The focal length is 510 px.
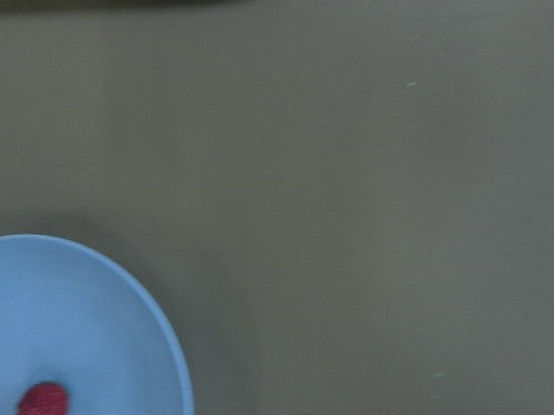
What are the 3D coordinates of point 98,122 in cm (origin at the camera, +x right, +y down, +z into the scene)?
(-12.1, -5.8, 34.5)

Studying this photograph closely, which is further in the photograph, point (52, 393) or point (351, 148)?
point (52, 393)

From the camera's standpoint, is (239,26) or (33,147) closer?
(239,26)

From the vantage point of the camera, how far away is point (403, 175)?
31.2 cm

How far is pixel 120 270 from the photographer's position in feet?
1.033

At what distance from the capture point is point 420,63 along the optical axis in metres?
0.309

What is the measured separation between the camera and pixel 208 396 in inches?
13.09

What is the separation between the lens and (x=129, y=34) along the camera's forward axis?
0.341 m

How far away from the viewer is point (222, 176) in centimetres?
33.0

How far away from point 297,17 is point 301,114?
6.3 cm

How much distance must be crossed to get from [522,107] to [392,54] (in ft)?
0.270

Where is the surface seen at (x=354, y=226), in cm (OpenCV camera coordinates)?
(4.8, 1.2, 31.7)

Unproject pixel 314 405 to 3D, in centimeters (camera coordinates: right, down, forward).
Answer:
(2.3, 12.3, 32.2)

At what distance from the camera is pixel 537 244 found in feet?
0.982

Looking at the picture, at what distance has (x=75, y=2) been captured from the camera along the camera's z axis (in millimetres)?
347

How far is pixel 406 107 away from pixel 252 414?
21.4cm

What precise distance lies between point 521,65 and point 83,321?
1.046 feet

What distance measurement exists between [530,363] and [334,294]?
0.119 meters

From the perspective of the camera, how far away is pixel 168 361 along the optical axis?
324 mm

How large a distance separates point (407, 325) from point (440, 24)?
0.603 ft
